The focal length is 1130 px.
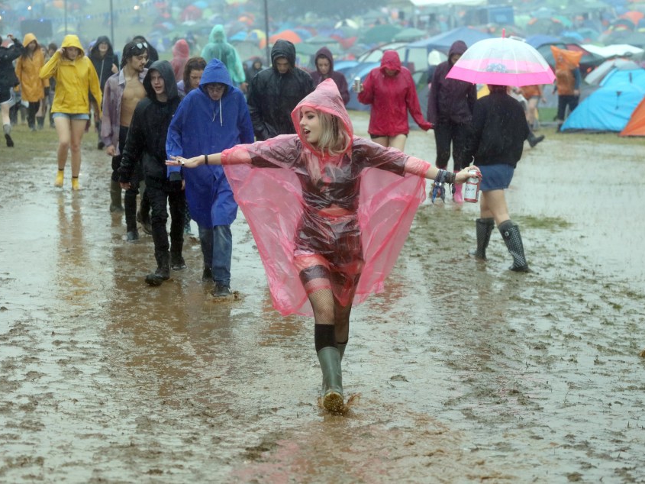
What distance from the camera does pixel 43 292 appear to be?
8124mm

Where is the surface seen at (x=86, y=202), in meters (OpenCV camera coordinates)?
(-2.64, -0.44, 12.64)

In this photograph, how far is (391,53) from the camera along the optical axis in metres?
12.5

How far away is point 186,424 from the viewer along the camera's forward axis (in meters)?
5.22

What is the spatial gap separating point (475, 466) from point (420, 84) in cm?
2603

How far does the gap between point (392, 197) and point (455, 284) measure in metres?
3.00

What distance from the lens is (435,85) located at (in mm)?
13069

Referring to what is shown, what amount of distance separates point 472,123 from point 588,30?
69.0 meters

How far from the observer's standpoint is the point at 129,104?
1031 cm

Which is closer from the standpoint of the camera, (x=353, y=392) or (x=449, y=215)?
(x=353, y=392)

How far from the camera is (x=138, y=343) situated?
6.80 m

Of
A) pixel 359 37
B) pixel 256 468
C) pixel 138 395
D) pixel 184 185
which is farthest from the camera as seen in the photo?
pixel 359 37

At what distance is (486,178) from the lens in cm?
952

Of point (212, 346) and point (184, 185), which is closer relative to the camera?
point (212, 346)

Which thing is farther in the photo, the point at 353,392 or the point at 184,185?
the point at 184,185

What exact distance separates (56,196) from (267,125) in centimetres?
377

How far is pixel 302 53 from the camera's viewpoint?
59415 millimetres

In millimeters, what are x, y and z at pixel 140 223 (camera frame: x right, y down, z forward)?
(-1811, -186, 11224)

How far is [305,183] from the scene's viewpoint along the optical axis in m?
5.73

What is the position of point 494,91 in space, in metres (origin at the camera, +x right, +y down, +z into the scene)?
(1.46, -1.28, 9.60)

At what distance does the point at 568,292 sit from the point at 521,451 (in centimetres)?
396

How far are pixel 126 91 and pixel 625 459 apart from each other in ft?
21.8

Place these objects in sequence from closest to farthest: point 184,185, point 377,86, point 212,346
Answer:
point 212,346
point 184,185
point 377,86
